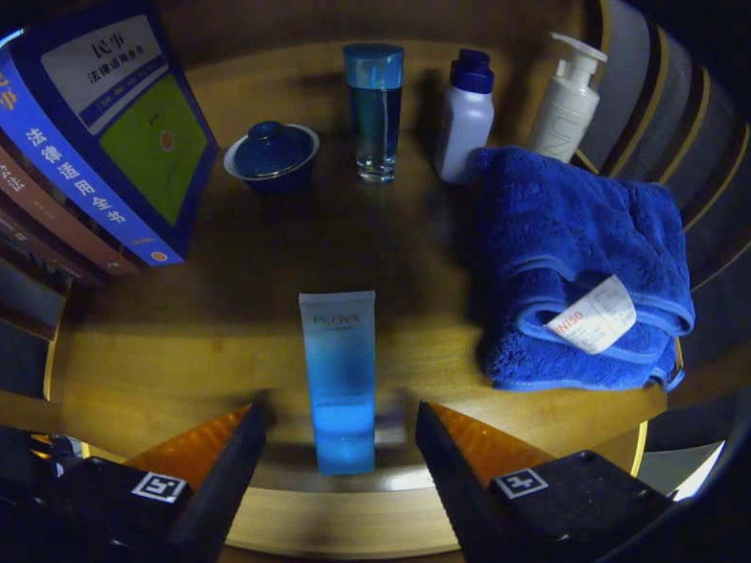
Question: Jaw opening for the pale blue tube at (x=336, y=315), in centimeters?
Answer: 3.7 centimeters

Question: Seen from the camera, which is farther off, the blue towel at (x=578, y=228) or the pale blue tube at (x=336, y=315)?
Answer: the pale blue tube

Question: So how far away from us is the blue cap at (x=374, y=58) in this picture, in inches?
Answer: 5.2 inches

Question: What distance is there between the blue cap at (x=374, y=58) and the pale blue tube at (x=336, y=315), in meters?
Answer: 0.184 meters

